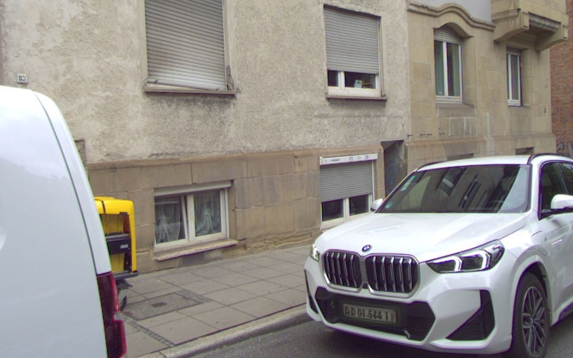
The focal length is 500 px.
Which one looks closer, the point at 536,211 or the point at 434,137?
the point at 536,211

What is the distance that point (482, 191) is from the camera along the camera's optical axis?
266 inches

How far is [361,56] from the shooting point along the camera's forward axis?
1028cm

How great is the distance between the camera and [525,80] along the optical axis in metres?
16.6

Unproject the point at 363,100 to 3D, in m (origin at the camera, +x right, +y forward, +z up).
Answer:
(1.54, 10.17, 1.52)

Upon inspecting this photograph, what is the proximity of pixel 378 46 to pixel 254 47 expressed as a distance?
12.0ft

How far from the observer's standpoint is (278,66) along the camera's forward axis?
8.47 meters

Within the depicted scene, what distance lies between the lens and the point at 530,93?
54.4ft

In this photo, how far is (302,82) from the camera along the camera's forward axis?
8.93m

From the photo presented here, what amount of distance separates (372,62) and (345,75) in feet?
2.98

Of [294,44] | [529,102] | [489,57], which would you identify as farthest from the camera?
[529,102]

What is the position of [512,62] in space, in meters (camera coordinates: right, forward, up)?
(6.86, 15.99, 3.46)

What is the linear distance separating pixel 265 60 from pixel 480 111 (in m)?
7.86

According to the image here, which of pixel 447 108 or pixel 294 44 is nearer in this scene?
pixel 294 44

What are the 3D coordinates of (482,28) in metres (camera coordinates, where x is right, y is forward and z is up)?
(5.26, 13.98, 3.93)

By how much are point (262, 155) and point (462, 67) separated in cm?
798

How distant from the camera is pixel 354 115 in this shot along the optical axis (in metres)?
9.99

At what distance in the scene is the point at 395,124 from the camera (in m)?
11.0

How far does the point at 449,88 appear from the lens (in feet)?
43.5

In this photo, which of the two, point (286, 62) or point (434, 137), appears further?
point (434, 137)

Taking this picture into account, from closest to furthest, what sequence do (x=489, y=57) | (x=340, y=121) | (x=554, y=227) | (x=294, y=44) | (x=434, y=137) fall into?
(x=554, y=227)
(x=294, y=44)
(x=340, y=121)
(x=434, y=137)
(x=489, y=57)

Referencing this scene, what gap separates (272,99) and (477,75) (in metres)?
7.59

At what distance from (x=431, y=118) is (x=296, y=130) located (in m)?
4.63
